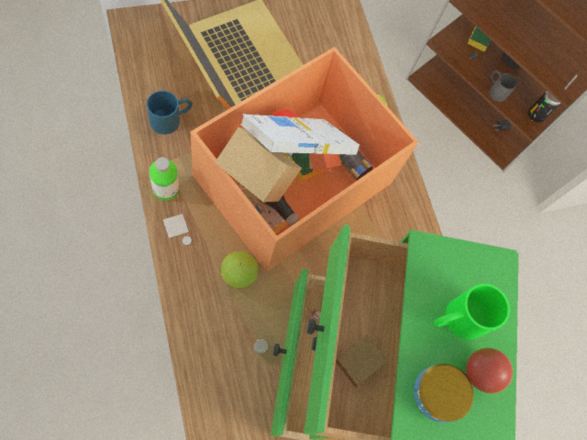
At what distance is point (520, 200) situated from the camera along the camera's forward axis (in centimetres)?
246.1

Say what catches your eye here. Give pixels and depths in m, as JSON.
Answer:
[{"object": "box", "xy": [257, 166], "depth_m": 1.243}, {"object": "can", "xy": [443, 392], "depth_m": 0.916}]

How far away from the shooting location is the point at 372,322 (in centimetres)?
112.0

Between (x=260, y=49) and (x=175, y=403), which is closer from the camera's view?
(x=260, y=49)

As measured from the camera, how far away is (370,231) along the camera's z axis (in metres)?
1.504

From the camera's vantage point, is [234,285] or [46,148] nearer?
[234,285]

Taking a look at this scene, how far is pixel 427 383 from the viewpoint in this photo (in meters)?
0.918

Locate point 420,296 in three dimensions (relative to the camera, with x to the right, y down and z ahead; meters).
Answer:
(0.208, 0.125, 1.003)

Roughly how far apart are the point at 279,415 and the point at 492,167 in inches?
65.53

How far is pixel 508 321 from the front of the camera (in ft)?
3.306

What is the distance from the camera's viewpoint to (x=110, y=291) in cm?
212.0

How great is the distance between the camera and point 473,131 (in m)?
2.535

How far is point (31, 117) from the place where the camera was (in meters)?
2.313

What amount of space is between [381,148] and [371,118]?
8.1cm

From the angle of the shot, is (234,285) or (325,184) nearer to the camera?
(234,285)

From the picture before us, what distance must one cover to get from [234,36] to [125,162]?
85.3 cm

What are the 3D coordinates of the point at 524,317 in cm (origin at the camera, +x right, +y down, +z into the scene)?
(86.0, 36.4, 228.3)

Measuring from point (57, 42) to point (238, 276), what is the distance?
63.04 inches
